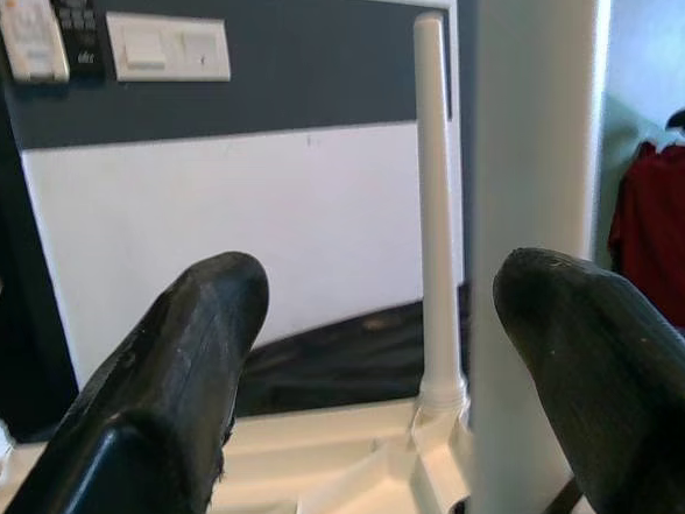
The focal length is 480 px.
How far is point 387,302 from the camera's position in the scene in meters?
0.838

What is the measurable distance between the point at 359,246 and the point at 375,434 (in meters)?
0.381

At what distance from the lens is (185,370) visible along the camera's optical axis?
63mm

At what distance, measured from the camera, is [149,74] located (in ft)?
1.889

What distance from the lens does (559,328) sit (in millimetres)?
77

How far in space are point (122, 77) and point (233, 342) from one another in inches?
23.08

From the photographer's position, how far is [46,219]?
1.819 feet

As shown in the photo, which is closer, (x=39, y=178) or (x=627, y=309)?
(x=627, y=309)

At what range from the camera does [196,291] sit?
0.244 ft

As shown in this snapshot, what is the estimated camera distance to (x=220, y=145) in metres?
0.646

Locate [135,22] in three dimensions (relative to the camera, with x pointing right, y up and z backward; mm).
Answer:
(-245, 277, -556)

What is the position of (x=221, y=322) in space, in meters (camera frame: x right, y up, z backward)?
(-0.019, -0.010, -0.075)

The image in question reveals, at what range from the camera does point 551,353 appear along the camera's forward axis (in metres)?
0.079

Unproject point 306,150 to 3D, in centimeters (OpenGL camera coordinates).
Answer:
(-5.4, 16.3, -72.7)

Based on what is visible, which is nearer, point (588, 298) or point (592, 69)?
point (588, 298)

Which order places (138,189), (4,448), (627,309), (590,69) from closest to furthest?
1. (627,309)
2. (590,69)
3. (4,448)
4. (138,189)

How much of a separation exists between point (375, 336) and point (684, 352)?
2.397 ft

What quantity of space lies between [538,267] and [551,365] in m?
0.019

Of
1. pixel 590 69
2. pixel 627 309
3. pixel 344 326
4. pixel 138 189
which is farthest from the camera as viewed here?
pixel 344 326

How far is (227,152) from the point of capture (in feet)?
2.143

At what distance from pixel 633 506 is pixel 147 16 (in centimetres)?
65.2

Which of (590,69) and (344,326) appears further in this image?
(344,326)

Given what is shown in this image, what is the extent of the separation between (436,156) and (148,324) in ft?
1.304
